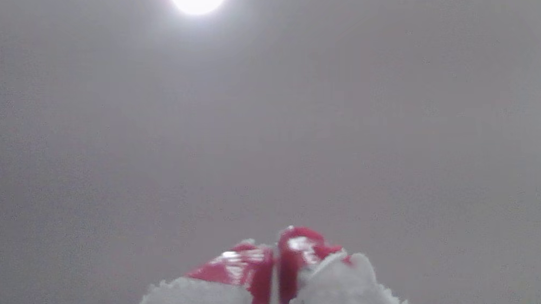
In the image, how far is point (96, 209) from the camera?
149.0 centimetres

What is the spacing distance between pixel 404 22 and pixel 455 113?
26.3 centimetres

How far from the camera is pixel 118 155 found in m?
1.51

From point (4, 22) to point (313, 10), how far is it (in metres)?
0.77

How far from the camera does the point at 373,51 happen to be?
1618 millimetres

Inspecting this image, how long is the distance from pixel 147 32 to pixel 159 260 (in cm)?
53.9

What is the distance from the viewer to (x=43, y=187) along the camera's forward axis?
1.48 meters

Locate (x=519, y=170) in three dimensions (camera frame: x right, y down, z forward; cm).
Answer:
(65.1, 5.5, 163.0)

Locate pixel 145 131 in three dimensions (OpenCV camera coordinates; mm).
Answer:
(-287, -47, 1526)

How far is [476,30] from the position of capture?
1.66 m

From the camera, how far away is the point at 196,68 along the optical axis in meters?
1.56

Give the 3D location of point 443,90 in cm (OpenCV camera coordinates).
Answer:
(43.6, -15.1, 162.8)

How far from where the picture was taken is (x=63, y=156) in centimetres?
149.7

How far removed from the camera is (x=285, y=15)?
1.60 metres

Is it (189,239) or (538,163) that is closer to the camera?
(189,239)

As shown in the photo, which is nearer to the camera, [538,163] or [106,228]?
[106,228]

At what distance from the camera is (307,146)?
1.56 m

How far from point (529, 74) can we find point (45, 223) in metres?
1.29

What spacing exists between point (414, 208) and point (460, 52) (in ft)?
1.38

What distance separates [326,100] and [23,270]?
32.35 inches

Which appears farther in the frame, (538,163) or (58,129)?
(538,163)
